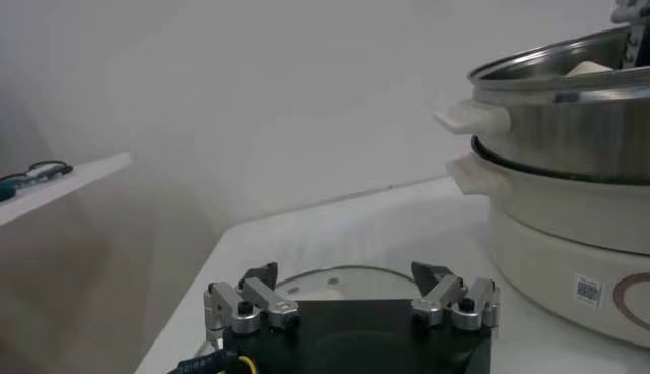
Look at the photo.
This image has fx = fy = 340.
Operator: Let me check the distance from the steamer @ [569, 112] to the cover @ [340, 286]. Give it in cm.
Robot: approximately 30.5 cm
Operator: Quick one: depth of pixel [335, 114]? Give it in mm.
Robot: approximately 640 mm
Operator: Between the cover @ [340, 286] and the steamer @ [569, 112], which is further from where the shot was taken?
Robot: the cover
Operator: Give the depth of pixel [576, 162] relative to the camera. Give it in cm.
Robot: approximately 23.4 cm
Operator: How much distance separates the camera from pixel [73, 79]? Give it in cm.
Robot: approximately 63.3 cm
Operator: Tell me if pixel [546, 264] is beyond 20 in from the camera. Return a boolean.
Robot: false
